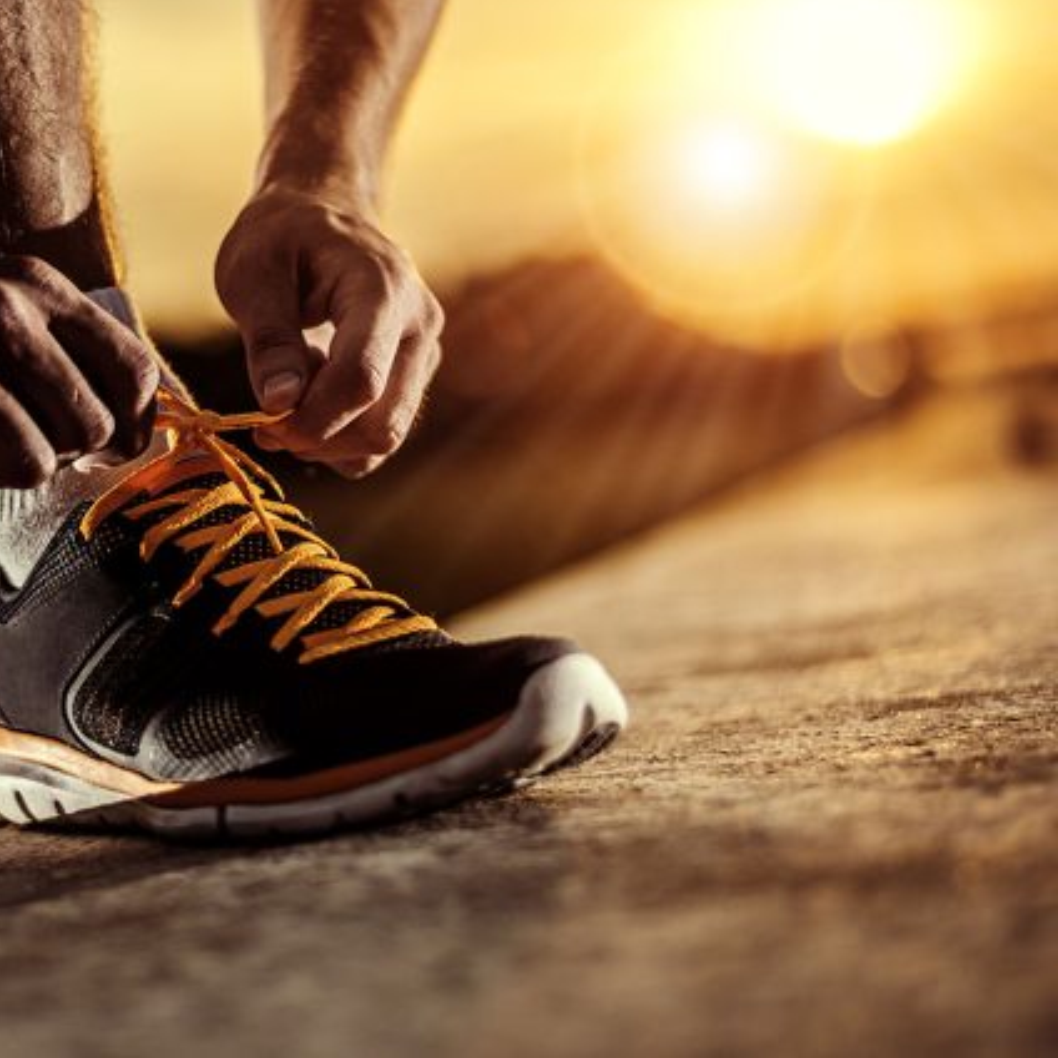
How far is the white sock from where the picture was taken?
1153 mm
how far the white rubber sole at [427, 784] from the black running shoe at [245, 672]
91 mm
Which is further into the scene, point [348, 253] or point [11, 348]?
point [348, 253]
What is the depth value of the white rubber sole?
1052 mm
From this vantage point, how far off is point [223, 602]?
1105 mm
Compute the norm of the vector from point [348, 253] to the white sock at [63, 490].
163 mm
